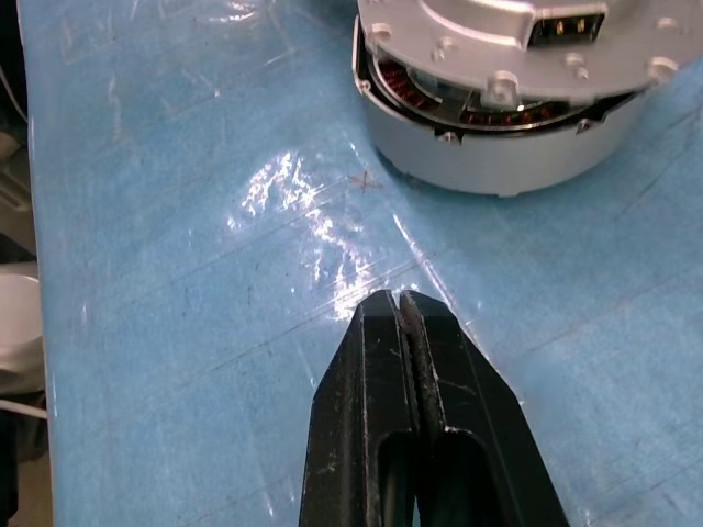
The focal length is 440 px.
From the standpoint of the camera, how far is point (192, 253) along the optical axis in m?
0.16

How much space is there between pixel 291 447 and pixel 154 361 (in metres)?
0.06

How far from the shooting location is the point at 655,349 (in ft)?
0.38

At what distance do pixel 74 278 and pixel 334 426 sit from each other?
14.7 centimetres

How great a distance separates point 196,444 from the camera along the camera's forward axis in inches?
5.04

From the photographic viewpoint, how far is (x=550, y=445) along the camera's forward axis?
0.362 ft

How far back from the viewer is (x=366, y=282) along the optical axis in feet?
0.46

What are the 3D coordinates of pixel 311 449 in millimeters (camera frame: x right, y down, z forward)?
(-5, 25, 60)

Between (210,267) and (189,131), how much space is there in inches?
2.77

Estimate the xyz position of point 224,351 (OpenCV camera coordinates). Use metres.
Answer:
(-0.038, 0.028, 0.139)

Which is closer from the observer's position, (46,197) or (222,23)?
(46,197)

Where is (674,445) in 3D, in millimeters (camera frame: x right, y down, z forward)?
(81, 44, 105)

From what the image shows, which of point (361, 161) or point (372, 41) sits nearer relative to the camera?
point (372, 41)

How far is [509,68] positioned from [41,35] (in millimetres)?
273

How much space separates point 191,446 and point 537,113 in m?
0.14

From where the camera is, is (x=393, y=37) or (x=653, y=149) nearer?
(x=393, y=37)

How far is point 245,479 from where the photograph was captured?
0.12 m

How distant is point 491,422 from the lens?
2.37 inches

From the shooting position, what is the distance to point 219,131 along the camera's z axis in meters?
0.18

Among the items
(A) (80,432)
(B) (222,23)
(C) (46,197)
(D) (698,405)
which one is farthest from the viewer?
(B) (222,23)

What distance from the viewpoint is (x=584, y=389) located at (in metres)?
0.11

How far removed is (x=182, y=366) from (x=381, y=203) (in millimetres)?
86

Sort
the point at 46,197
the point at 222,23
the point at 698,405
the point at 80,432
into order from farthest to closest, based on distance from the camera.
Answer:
the point at 222,23
the point at 46,197
the point at 80,432
the point at 698,405
